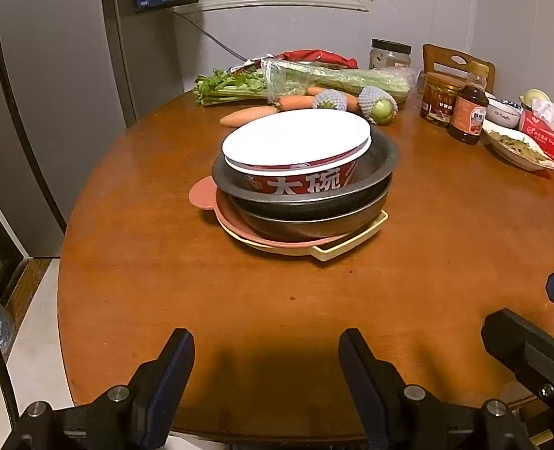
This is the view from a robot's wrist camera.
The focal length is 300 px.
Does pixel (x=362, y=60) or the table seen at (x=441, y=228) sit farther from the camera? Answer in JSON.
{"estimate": "pixel (x=362, y=60)"}
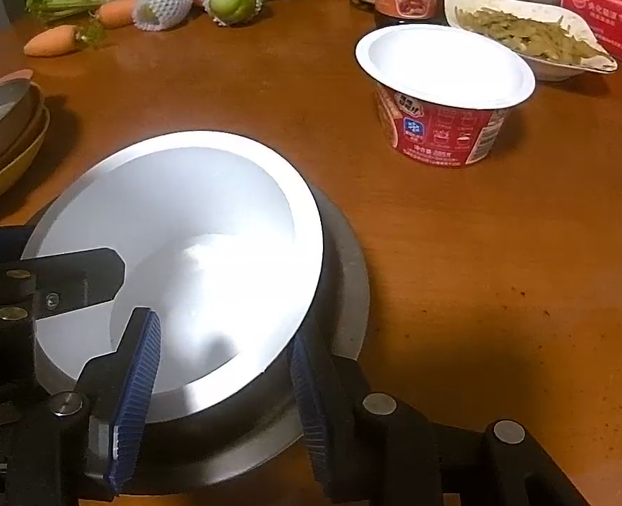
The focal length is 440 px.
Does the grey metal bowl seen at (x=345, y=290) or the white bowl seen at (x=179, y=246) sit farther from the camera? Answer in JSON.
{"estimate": "white bowl"}
